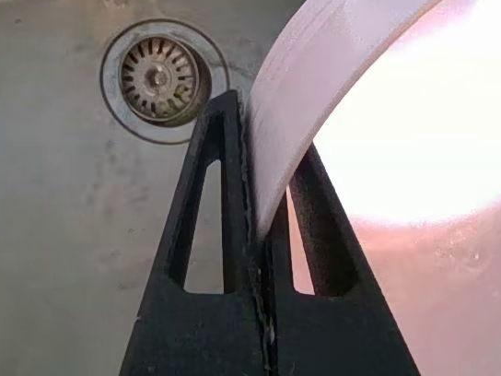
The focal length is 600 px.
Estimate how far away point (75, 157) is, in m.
0.51
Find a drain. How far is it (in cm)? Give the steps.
Location: (164, 71)
Opposite edges: (123, 125), (196, 29)
Span in pixels = sqrt((196 - 123)^2 + (125 - 29)^2) = 121 px
Physical span: about 11.5 cm
Depth = focal length * physical span / span in pixels = 600 * 11.5 / 121 = 57.0 cm
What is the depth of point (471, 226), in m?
0.18
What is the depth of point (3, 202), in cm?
48.8
